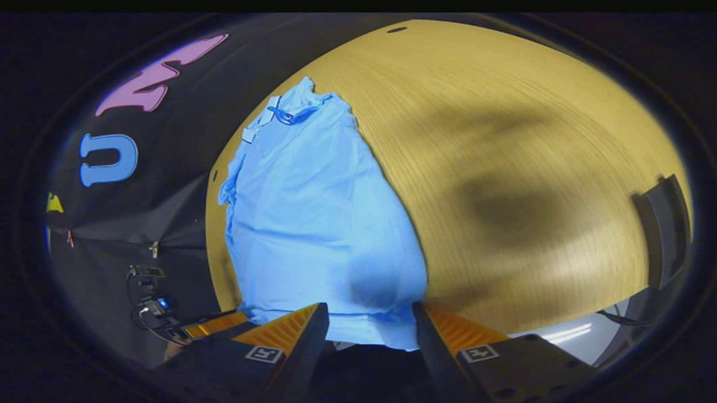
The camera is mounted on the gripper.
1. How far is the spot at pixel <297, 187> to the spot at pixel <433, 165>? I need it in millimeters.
Approx. 190 millimeters.
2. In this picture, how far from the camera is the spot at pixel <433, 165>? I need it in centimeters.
Approx. 18.1 centimeters.
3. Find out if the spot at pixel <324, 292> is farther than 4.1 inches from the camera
Yep.
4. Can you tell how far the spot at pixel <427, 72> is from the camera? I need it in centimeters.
Approx. 20.1 centimeters.
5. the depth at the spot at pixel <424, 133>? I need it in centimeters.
Approx. 19.3 centimeters.
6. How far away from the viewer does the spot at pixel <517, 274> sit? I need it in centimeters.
Approx. 11.7 centimeters.
